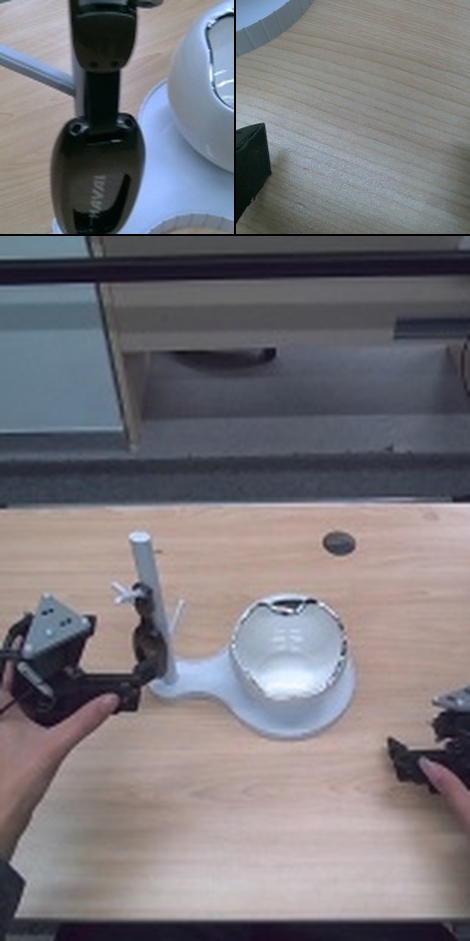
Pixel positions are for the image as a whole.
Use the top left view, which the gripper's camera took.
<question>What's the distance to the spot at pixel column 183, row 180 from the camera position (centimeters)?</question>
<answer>27.4 cm</answer>
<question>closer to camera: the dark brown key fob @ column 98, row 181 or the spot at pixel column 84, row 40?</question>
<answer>the spot at pixel column 84, row 40</answer>
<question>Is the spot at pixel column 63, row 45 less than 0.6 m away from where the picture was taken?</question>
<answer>yes</answer>
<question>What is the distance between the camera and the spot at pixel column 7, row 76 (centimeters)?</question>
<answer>36.7 cm</answer>
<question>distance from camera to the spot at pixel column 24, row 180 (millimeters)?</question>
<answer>282 mm</answer>
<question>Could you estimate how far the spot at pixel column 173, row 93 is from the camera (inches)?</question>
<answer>10.4 in</answer>
